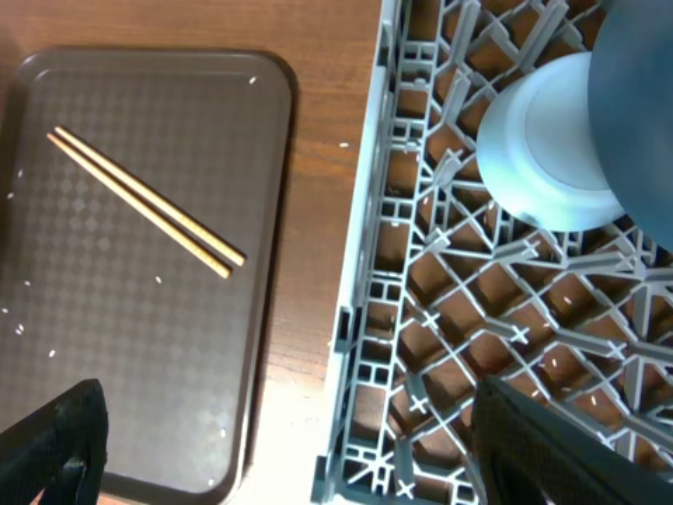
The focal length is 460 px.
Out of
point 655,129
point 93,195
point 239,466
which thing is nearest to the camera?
point 655,129

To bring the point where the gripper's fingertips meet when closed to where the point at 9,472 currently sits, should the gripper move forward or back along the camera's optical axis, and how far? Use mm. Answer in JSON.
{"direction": "back", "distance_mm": 35}

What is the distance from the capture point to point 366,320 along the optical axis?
380 millimetres

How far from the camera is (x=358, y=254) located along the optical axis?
294 mm

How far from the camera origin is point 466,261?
1.225 ft

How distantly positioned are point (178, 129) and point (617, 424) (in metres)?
0.433

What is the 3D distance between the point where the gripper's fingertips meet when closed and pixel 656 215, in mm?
270

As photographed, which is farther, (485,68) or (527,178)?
(485,68)

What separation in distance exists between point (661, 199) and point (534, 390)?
6.60 inches

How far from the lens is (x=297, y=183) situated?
0.404 m

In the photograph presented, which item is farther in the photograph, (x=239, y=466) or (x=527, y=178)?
(x=239, y=466)

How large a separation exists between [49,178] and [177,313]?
19.4 cm

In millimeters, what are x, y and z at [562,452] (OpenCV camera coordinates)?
(33, 29, 70)

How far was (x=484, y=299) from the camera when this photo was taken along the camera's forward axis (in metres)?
0.374

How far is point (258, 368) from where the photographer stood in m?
0.393

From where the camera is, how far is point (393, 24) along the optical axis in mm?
309

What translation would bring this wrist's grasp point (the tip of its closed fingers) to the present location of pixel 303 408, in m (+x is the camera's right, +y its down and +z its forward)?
(-0.020, 0.099, 0.293)

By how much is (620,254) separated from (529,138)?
4.95 inches

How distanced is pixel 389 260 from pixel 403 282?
0.086ft

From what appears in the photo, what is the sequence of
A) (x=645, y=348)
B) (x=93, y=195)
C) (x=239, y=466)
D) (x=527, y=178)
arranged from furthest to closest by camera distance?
(x=93, y=195) > (x=239, y=466) > (x=645, y=348) > (x=527, y=178)

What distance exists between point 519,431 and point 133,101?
45.0 cm

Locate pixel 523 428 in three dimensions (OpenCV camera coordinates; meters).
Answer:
(0.031, 0.030, 0.080)

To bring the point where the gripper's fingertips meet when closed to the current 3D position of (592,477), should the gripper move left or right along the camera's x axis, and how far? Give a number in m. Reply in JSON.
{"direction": "right", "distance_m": 0.043}

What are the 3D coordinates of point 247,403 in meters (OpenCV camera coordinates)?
(-0.077, 0.130, 0.387)

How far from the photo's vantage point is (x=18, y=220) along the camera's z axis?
1.401 feet

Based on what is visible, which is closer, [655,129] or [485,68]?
[655,129]

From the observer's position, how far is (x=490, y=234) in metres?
0.370
